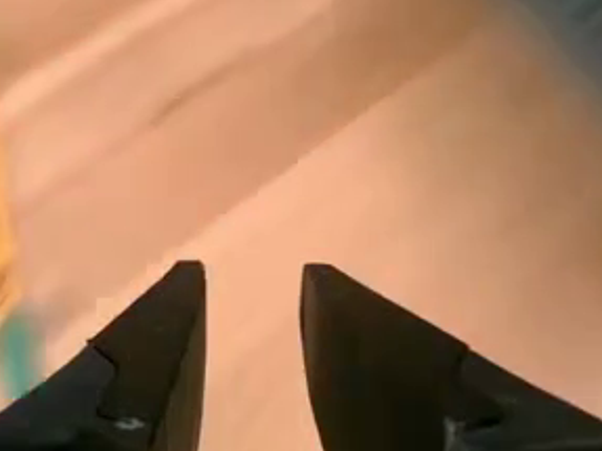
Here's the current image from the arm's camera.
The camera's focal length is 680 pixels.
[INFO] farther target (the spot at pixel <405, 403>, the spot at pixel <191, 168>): The spot at pixel <191, 168>
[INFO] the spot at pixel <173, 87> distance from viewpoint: 11.1 inches
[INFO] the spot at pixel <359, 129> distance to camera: 12.0 inches
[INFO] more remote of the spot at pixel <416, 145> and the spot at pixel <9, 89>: The spot at pixel <416, 145>
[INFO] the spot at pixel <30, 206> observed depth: 9.8 inches
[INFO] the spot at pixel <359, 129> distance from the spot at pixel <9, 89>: 5.9 inches
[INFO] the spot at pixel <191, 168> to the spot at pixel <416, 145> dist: 4.0 inches
